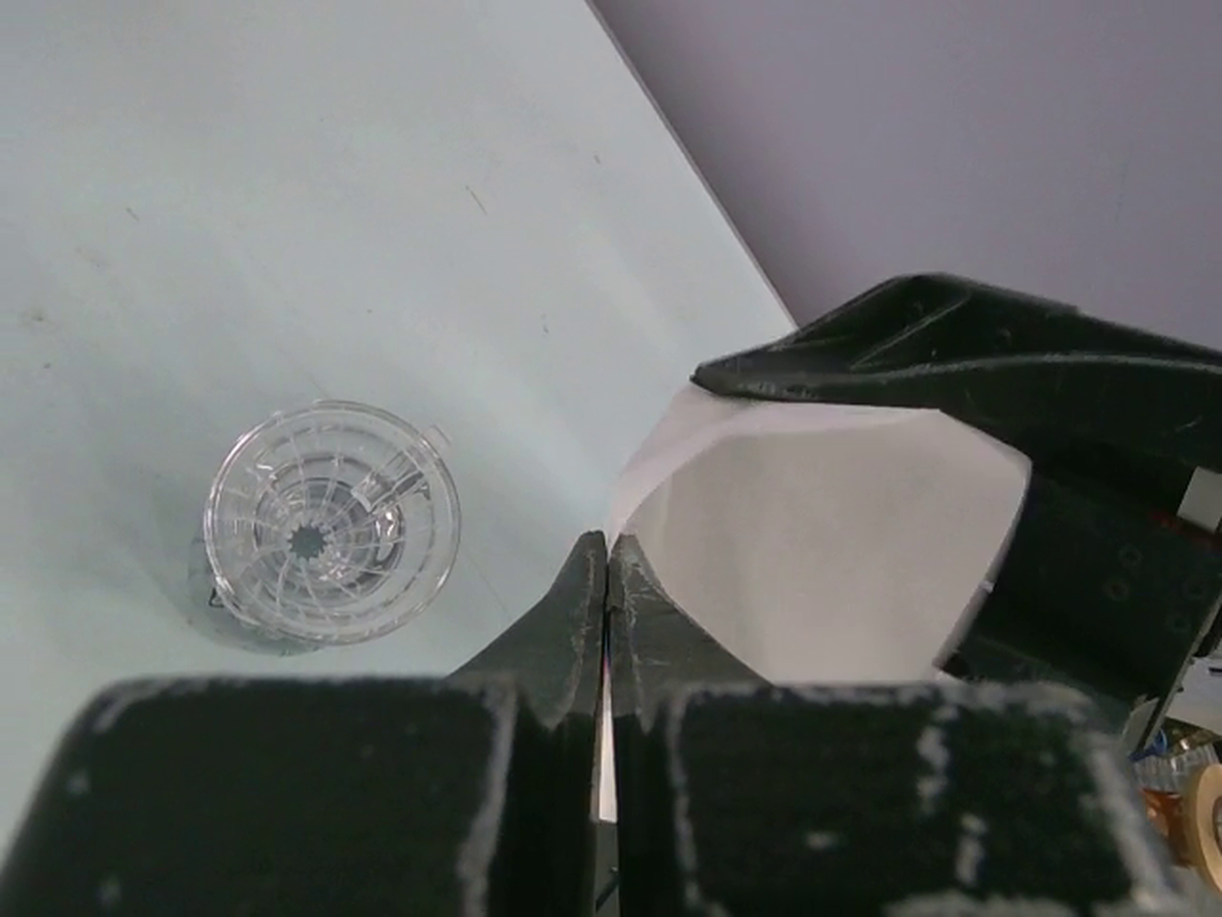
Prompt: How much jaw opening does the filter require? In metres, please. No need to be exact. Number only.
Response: 0.11

